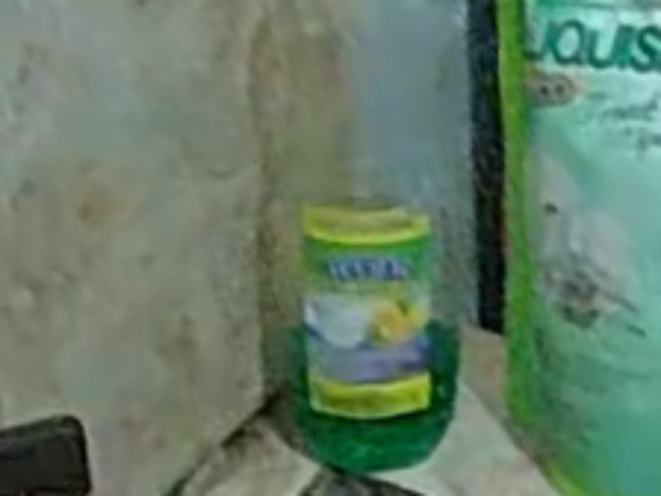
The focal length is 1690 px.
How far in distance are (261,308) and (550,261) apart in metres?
0.125

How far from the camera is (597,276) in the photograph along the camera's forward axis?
0.583m

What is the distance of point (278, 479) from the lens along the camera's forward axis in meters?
0.662

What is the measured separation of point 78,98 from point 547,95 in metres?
0.159

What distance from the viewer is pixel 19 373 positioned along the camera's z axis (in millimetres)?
547

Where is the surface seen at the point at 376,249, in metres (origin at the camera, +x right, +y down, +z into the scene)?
(0.016, 0.001, 0.595)

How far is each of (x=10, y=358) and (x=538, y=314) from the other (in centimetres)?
19.5

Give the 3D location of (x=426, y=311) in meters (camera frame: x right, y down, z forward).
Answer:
(0.035, 0.023, 0.615)

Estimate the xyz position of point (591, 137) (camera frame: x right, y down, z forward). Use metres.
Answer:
(0.088, -0.038, 0.569)

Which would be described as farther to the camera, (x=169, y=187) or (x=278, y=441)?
(x=278, y=441)

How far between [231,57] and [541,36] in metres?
0.108

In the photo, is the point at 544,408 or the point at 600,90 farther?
the point at 544,408

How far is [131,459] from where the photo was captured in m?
0.631

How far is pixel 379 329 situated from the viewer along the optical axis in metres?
0.617

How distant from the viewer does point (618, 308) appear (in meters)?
0.585

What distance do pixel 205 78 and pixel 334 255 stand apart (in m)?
0.075

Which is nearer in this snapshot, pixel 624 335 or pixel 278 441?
pixel 624 335

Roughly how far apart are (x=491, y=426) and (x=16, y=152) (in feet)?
0.800

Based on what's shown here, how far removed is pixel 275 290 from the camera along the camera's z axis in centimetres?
67.2

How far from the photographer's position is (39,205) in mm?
536

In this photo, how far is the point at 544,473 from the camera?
2.128 feet
